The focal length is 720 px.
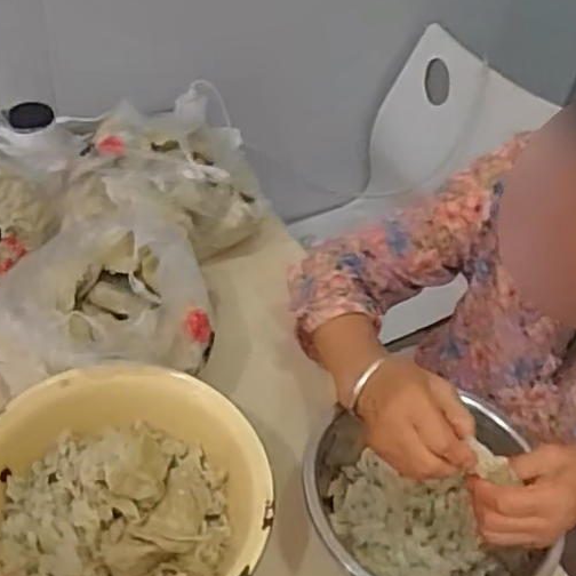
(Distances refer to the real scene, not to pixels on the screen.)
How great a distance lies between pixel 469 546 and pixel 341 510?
129 mm

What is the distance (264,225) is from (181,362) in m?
0.34

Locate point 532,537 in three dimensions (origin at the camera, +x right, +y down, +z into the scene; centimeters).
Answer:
(20.5, 21.0, 60.1)

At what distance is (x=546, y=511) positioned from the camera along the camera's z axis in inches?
22.74

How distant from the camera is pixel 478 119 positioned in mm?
1542

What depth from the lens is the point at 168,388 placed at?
71.6 cm

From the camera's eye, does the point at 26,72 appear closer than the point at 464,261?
No

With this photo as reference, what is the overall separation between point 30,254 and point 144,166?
0.18 meters

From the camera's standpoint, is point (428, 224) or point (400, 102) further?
point (400, 102)

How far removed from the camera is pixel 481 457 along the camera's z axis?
612mm

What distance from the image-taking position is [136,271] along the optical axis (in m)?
0.83

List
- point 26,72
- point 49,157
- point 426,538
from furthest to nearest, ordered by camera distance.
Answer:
point 26,72
point 49,157
point 426,538

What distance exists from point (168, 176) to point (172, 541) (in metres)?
0.45

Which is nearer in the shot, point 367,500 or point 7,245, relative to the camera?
point 367,500

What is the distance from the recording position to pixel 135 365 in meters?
0.72

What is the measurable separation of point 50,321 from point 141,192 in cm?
25.6

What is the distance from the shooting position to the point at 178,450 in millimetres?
731

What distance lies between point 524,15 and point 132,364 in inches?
60.46

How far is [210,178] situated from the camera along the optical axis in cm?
91.8

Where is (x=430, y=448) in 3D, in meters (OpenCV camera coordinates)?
(0.116, 0.131, 0.584)

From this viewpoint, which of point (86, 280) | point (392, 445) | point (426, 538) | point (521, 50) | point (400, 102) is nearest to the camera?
point (392, 445)

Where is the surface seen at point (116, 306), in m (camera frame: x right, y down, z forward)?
(-0.198, 0.022, 0.819)

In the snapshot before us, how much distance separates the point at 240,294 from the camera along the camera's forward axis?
2.896 feet
